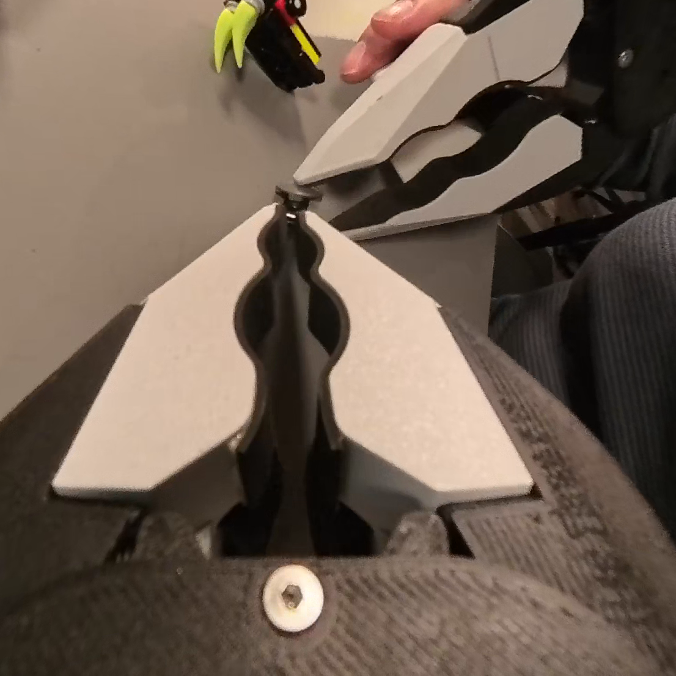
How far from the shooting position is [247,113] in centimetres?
15.3

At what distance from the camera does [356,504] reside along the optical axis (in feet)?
0.262

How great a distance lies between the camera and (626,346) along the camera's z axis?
10.05 inches

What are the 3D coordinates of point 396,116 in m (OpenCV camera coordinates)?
(0.017, -0.068, 0.142)

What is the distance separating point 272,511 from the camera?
0.469ft

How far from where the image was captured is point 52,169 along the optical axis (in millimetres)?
104

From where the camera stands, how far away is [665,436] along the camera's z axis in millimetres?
233

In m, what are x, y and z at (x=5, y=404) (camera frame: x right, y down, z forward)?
(-0.066, 0.012, 0.095)

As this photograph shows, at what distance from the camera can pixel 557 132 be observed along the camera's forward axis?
0.564 feet

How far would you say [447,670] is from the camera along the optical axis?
52 mm

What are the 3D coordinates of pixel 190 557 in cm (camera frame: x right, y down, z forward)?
(-1.8, 2.4, 6.0)

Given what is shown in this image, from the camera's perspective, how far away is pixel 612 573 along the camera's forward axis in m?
0.064

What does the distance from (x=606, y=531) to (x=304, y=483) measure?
9.9cm
